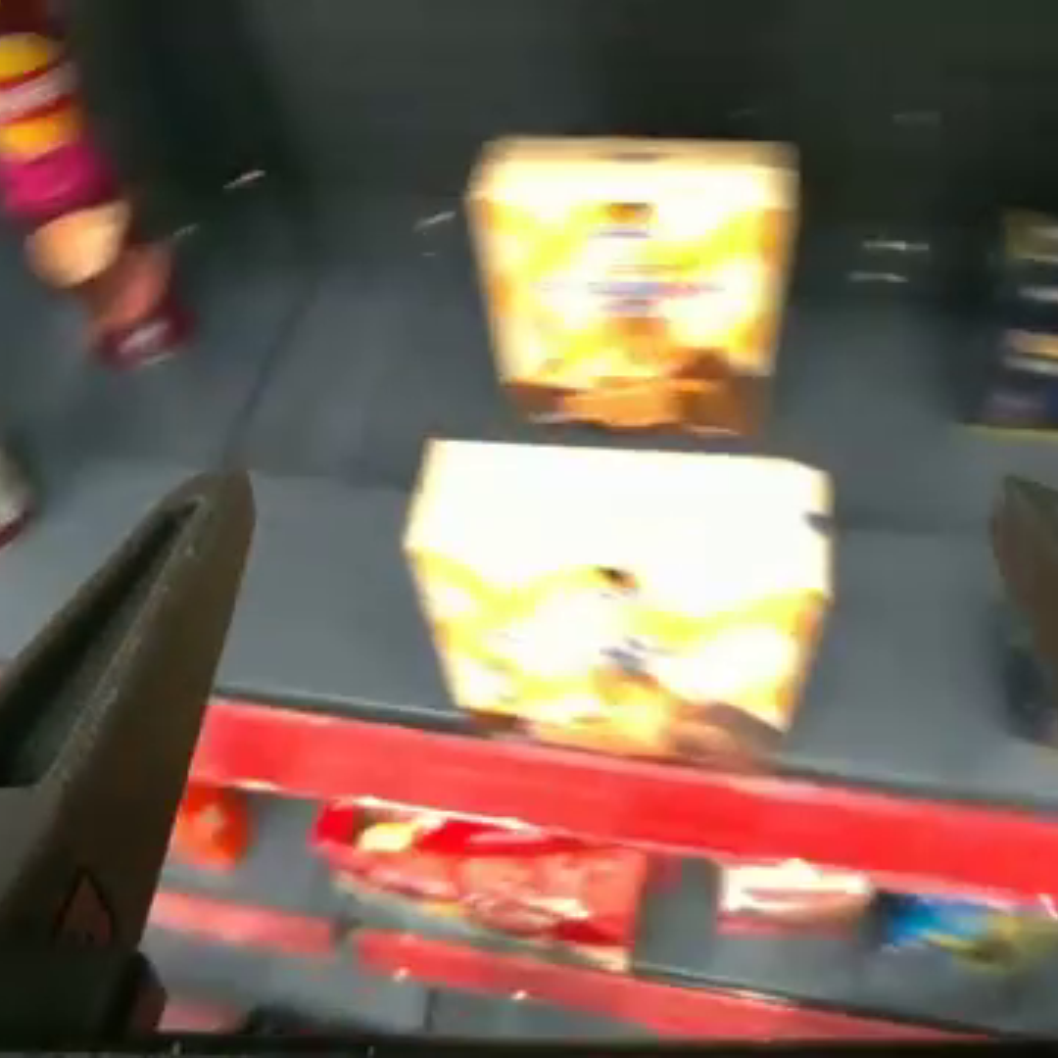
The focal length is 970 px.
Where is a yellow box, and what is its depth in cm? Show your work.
Pixel: (618, 568)
Edges: (421, 594), (820, 615)
Size in the image = sqrt((820 - 421)^2 + (615 - 594)^2) = 400 px
Real size: about 12.0 cm
Distance from the camera = focal length * real size / size in the image = 970 * 12.0 / 400 = 29.1 cm
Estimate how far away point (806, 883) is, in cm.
64.2
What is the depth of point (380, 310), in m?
0.55
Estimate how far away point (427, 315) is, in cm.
54.4
